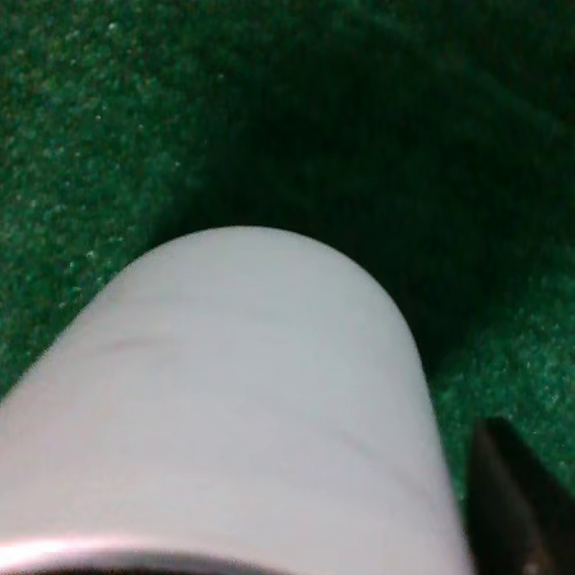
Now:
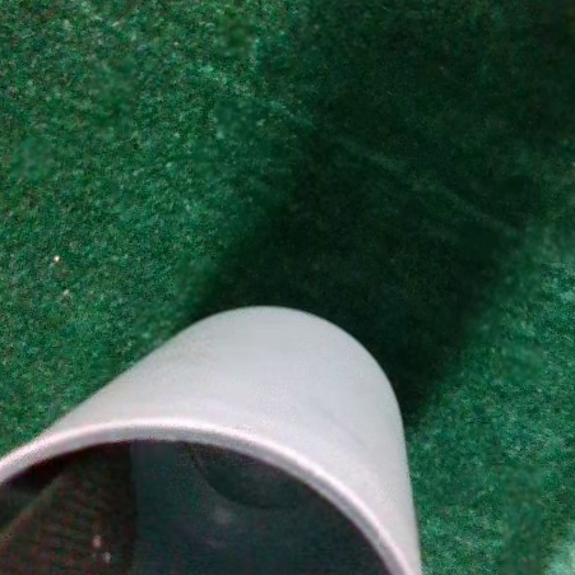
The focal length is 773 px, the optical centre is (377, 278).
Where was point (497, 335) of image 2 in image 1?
[537, 261]
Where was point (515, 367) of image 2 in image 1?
[557, 301]
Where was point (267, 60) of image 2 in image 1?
out of view
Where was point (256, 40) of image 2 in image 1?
out of view
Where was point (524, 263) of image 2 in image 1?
[573, 168]
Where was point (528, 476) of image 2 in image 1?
[567, 431]
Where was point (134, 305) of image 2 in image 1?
[74, 215]
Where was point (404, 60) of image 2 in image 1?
out of view
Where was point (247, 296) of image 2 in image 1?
[221, 206]
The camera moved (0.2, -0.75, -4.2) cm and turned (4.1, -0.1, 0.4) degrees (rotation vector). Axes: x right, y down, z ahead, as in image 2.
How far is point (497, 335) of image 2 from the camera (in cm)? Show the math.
In image 1: (537, 261)
Lens distortion: small
Corrected for the turn = (537, 261) rotated by (-4.1, 0.1, -0.4) degrees = (539, 315)
Parallax in x = 539 - 497 = 42 px
Pixels from centre = 539 - 377 = 162 px
Depth = (focal length * move right - pixels from centre * move ahead) / parallax = (773 * 0.2 - 162 * (-4.2)) / 42 = (154.6 - (-680.4)) / 42 = 835 / 42 = 19.9 cm
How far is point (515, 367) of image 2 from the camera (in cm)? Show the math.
In image 1: (557, 301)
Lens distortion: small
Corrected for the turn = (557, 301) rotated by (-4.1, 0.1, -0.4) degrees = (560, 355)
Parallax in x = 560 - 515 = 45 px
Pixels from centre = 560 - 377 = 183 px
Depth = (focal length * move right - pixels from centre * move ahead) / parallax = (773 * 0.2 - 183 * (-4.2)) / 45 = (154.6 - (-768.6)) / 45 = 923.2 / 45 = 20.5 cm
